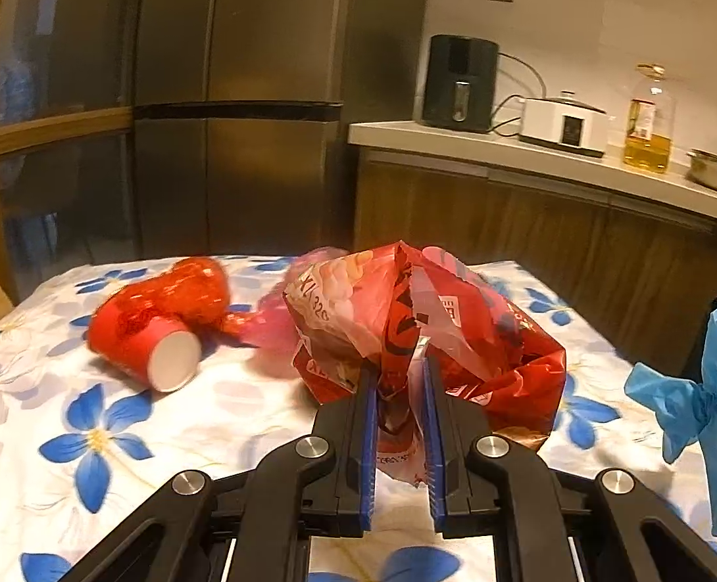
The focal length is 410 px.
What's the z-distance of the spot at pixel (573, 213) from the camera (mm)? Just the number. 825
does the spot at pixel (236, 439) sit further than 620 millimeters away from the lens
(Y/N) N
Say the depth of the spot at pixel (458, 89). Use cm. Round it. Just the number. 104
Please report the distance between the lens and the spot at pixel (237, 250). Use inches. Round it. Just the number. 42
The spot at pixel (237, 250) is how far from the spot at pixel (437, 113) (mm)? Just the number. 702
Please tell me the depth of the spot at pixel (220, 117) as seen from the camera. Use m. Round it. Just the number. 0.92
